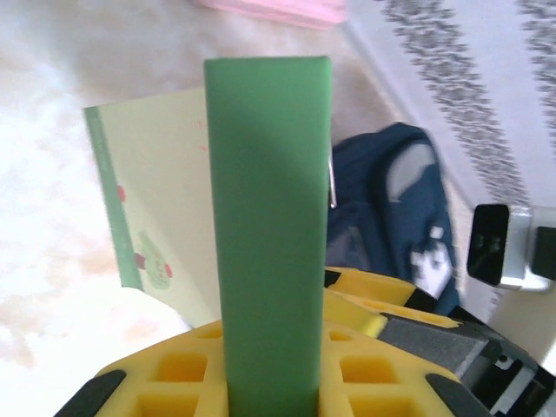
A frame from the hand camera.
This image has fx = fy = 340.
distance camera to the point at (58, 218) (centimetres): 21.6
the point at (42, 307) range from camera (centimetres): 21.0
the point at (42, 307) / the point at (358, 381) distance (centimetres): 21.4
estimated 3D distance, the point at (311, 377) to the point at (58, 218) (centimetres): 21.2
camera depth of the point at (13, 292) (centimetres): 20.0
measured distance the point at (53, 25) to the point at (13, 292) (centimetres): 16.6
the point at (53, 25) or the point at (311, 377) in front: point at (311, 377)
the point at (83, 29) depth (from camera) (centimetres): 22.5
